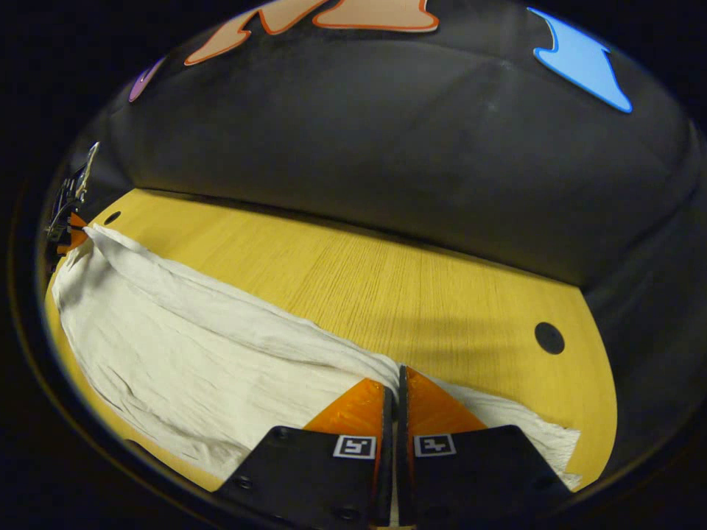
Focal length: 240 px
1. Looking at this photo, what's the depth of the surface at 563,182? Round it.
18 centimetres
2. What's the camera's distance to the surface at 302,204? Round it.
31 centimetres
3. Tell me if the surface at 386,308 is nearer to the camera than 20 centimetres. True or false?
false
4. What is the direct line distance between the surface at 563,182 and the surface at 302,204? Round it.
35 centimetres
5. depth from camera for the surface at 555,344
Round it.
20 centimetres
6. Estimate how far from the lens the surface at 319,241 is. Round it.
32 centimetres
